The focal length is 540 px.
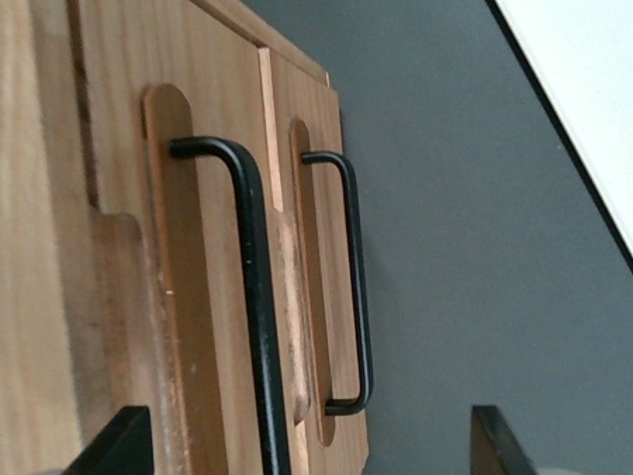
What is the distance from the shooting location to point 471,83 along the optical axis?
431mm

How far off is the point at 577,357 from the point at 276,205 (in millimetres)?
285

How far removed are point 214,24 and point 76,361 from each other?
0.167 m

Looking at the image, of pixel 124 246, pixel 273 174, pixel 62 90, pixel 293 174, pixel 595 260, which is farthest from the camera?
pixel 595 260

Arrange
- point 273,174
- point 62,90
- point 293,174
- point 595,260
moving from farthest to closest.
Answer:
1. point 595,260
2. point 293,174
3. point 273,174
4. point 62,90

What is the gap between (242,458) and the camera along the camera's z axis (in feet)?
0.766

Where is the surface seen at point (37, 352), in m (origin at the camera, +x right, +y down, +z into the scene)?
(-0.078, 0.032, 0.154)

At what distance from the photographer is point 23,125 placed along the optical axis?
0.149 meters

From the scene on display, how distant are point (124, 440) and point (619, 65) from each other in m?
0.425

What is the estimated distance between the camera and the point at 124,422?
0.429 ft

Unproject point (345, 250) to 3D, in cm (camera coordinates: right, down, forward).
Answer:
(2.3, 1.0, 42.4)

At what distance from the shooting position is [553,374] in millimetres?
435

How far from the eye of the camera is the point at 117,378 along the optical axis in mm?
169

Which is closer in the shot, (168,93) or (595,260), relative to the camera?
(168,93)

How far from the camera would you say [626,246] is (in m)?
0.409

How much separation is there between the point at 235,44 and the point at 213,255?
116mm

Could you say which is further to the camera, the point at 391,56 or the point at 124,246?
the point at 391,56

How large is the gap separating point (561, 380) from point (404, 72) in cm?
28.5

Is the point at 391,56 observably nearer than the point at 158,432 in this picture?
No

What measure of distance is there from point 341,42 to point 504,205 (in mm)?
194

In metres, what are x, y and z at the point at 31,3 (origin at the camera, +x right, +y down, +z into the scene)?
(-0.077, -0.063, 0.147)

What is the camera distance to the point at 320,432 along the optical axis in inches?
13.57

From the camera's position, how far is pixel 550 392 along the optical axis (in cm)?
43.7
